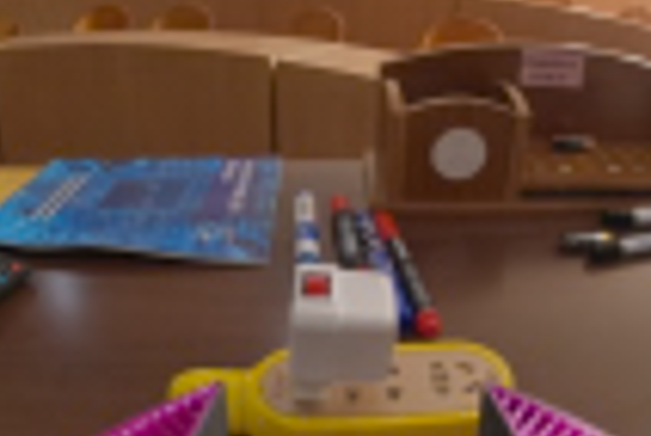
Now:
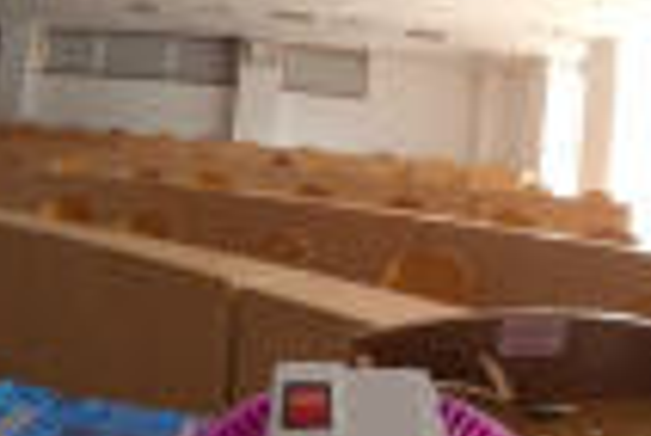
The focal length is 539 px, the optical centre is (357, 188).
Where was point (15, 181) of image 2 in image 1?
[43, 6]
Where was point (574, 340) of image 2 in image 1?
[592, 76]
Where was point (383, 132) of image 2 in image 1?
out of view
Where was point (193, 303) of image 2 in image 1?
[232, 85]
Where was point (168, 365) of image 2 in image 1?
[213, 149]
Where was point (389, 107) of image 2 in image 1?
out of view
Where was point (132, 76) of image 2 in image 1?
out of view
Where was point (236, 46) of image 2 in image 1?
out of view
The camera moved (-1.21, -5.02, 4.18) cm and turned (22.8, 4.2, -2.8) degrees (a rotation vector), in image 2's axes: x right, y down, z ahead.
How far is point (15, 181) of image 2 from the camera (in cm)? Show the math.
Match in image 1: (43, 6)
Lens distortion: too large to triangulate
Depth: about 323.0 cm
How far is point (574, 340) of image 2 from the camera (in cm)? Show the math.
Match in image 1: (592, 76)
Lens distortion: too large to triangulate
Depth: about 52.6 cm
